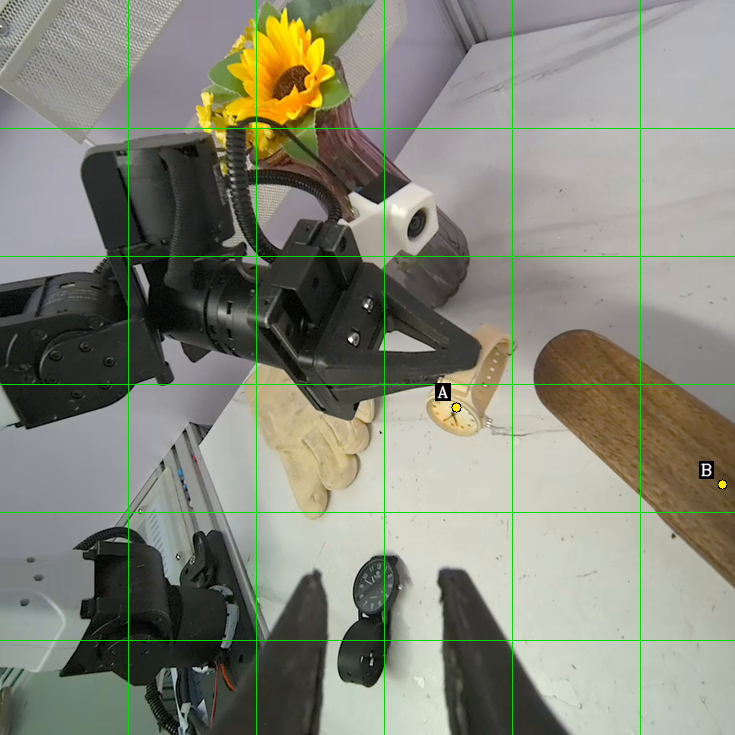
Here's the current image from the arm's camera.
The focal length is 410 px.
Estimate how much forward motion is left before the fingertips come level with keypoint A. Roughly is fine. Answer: 11 centimeters
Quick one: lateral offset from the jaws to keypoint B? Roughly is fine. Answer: 14 centimeters to the right
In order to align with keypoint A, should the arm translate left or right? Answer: right
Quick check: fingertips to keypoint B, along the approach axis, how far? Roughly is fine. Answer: 7 centimeters
